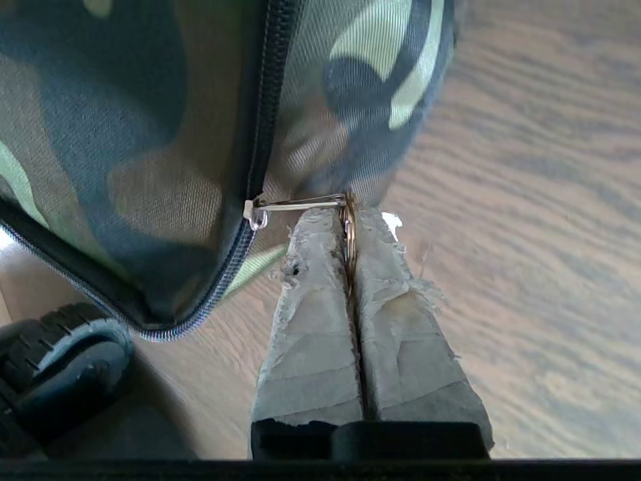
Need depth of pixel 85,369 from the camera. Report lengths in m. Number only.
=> 0.520
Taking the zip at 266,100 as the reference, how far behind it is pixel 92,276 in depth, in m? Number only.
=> 0.079
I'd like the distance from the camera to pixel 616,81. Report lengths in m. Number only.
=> 0.202
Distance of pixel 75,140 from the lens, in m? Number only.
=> 0.160
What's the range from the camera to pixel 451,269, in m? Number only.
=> 0.286
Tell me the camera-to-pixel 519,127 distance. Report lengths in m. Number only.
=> 0.231
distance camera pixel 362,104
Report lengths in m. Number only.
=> 0.162
